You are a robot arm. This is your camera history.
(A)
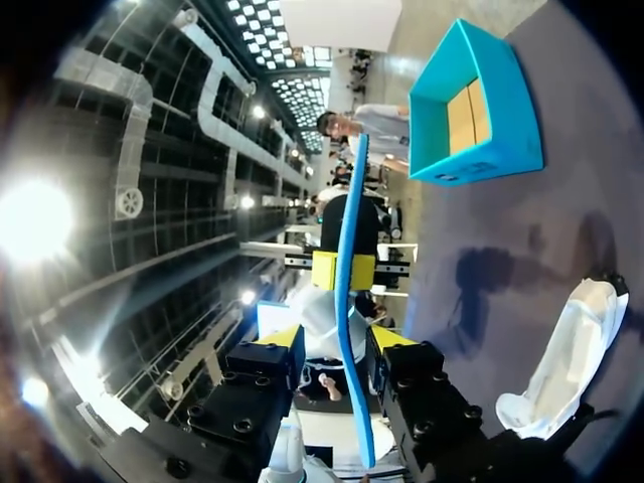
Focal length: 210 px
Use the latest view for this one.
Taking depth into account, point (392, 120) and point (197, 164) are 4.97 meters apart.
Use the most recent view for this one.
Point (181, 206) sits 3.83 meters from the camera.
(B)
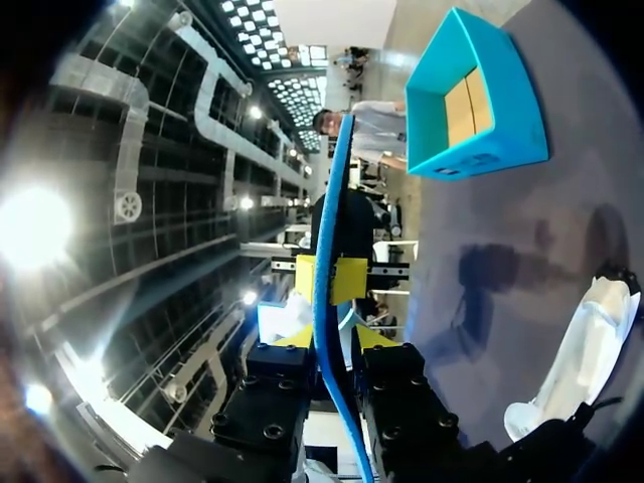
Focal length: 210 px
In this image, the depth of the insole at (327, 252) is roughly 0.09 meters.
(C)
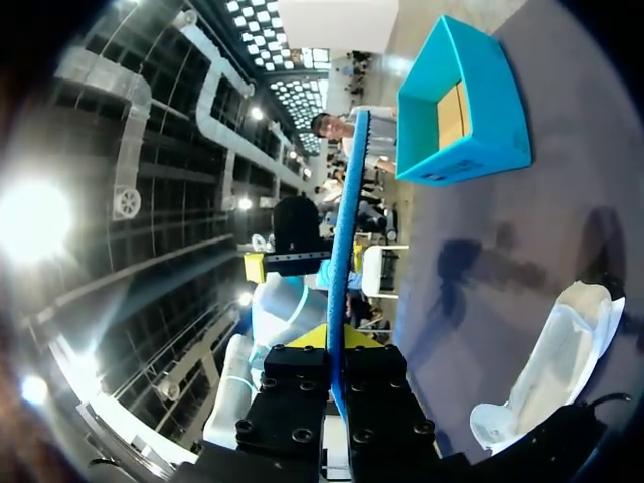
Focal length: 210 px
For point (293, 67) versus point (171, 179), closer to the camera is point (171, 179).
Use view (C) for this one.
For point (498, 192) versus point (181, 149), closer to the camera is point (498, 192).
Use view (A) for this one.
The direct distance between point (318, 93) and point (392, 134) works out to 5.98 meters.
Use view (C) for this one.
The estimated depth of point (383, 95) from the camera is 3.83 meters.
